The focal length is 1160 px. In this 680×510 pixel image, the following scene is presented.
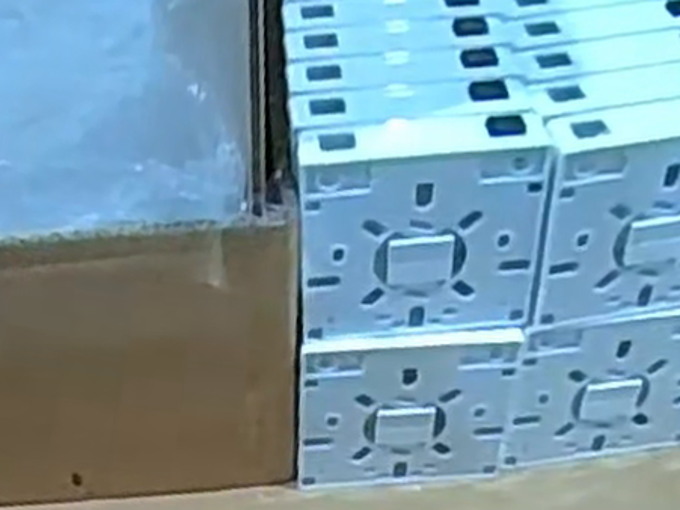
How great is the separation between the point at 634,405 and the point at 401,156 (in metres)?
0.17

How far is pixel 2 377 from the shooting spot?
0.44 metres

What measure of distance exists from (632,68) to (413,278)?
11.1 cm

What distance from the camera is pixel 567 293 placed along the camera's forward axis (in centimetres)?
44.6

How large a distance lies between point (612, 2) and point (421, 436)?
192 millimetres

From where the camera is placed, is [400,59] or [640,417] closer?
[400,59]

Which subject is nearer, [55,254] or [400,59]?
[55,254]

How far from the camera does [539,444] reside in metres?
0.51

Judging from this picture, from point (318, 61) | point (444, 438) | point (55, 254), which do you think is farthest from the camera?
point (444, 438)

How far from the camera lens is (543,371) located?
0.47 metres

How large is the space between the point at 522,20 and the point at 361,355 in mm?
145

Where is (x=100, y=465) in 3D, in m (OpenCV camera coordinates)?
(-0.099, 0.087, 0.478)

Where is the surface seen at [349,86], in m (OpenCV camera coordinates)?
(0.003, -0.061, 0.420)

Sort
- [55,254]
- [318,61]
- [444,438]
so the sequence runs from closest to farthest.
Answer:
[55,254] < [318,61] < [444,438]

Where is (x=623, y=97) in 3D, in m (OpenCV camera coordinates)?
(0.101, -0.056, 0.419)

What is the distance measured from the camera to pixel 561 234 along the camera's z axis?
0.42 meters

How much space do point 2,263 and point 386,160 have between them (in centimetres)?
13.5

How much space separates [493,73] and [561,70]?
0.087 ft

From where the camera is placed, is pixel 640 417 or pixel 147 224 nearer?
pixel 147 224

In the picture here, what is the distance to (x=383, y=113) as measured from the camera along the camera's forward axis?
408 millimetres

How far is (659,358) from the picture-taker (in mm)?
483

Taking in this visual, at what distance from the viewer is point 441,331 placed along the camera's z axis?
0.45 meters

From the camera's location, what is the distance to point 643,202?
16.59 inches
